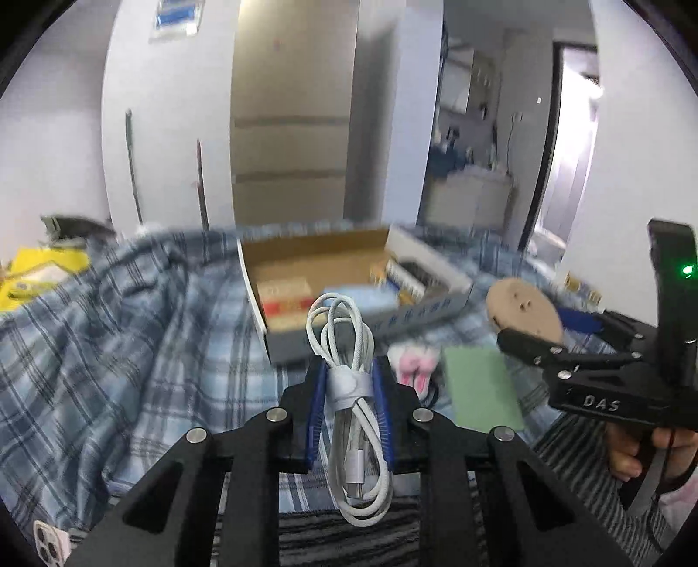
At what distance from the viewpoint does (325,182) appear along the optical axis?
1148mm

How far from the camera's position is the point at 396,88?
40.41 inches

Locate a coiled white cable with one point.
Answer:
[349,393]

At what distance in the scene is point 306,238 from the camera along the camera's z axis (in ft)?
1.200

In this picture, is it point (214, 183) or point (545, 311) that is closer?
point (545, 311)

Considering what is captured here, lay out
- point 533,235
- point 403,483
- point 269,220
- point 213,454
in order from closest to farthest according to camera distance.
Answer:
point 213,454 → point 403,483 → point 269,220 → point 533,235

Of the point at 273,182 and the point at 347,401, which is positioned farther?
the point at 273,182

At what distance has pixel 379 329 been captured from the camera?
252 mm

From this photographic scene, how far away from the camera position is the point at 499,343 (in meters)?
0.163

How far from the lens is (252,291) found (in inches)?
9.25

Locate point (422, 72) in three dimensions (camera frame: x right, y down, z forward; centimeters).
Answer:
(38.2, -114.4, 98.6)

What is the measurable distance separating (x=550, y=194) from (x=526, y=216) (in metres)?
1.034

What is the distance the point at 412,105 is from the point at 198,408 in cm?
146.5

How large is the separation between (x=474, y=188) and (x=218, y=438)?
1.791 m

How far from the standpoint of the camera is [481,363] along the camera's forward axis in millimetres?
228

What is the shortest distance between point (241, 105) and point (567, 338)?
4.049ft

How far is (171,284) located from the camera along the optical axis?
0.271 m

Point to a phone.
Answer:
(49, 543)

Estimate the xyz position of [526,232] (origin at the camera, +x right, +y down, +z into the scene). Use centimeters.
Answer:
(140.6, -49.1, 174.0)
